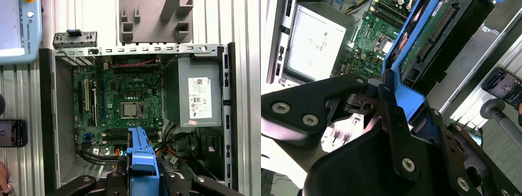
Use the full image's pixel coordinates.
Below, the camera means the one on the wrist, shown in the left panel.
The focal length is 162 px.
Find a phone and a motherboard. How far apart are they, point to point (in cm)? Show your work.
Phone: at (12, 132), depth ≈ 45.3 cm
Motherboard: at (127, 106), depth ≈ 44.0 cm
Gap across the image ≈ 33.4 cm
Depth gap = 45.3 − 44.0 = 1.3 cm
Distance = √(gap across the image² + depth gap²) = √(33.4² + 1.3²) = 33.4 cm
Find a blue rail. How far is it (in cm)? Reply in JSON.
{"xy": [141, 151], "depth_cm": 14.0}
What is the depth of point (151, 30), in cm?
45.5
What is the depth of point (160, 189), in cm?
11.7
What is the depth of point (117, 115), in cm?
44.6
